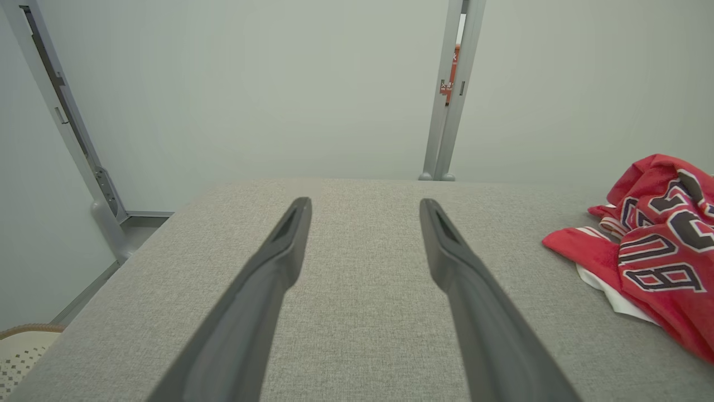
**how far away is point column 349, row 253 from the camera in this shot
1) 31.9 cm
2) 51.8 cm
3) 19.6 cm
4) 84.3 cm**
1) 31.9 cm

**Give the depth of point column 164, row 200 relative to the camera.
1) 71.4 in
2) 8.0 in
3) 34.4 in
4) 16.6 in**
3) 34.4 in

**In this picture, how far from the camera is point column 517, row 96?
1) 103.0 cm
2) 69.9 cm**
2) 69.9 cm

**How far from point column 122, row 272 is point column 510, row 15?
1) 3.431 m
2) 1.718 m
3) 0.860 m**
3) 0.860 m

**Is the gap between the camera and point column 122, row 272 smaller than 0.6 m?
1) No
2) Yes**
2) Yes

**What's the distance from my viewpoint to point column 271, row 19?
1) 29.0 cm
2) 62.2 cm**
2) 62.2 cm

